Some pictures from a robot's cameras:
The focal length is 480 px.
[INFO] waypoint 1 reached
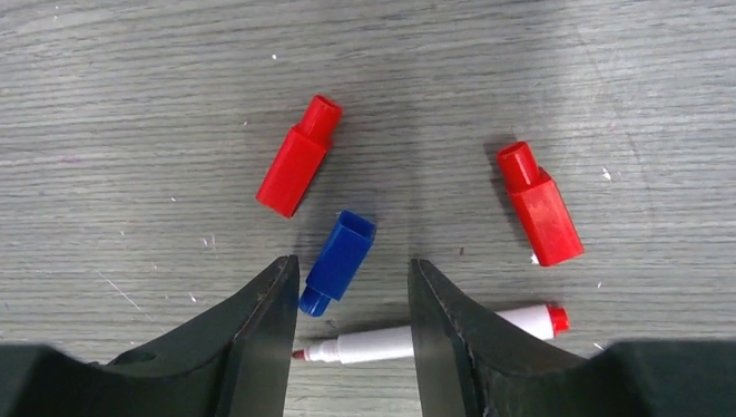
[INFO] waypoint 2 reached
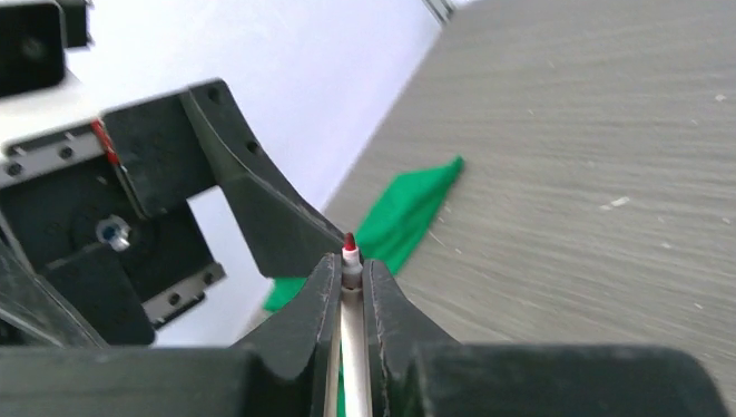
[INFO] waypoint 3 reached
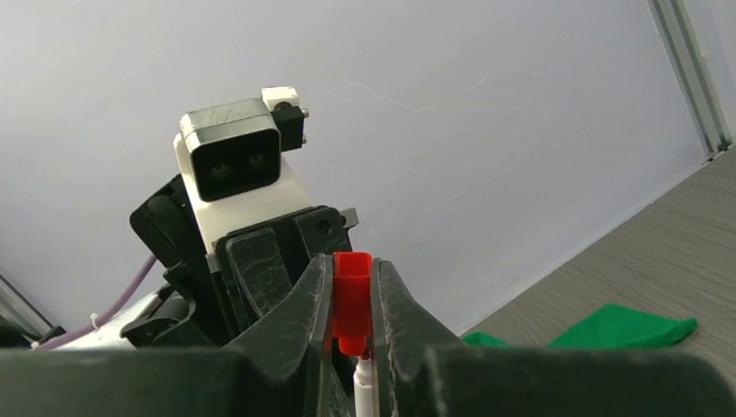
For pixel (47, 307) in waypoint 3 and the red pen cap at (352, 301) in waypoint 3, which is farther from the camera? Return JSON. {"value": "pixel (47, 307) in waypoint 3"}
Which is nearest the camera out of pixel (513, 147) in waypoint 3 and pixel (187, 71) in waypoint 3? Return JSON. {"value": "pixel (187, 71) in waypoint 3"}
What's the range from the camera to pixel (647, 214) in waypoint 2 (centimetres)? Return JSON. {"value_cm": 39.6}
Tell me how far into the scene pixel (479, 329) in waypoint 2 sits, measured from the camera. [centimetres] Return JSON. {"value_cm": 44.0}
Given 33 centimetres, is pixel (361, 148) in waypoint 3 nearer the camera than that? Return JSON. {"value": false}
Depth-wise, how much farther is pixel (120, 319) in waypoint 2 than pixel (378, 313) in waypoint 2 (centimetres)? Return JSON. {"value_cm": 9.8}
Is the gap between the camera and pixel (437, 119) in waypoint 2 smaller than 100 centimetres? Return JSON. {"value": true}
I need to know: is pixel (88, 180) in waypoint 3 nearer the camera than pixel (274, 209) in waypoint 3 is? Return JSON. {"value": false}
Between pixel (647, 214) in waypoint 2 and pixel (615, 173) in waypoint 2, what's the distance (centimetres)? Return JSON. {"value_cm": 5.6}
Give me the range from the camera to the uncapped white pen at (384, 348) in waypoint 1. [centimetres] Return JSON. {"value_cm": 15.3}
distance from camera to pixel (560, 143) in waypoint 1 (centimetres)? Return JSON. {"value_cm": 13.4}
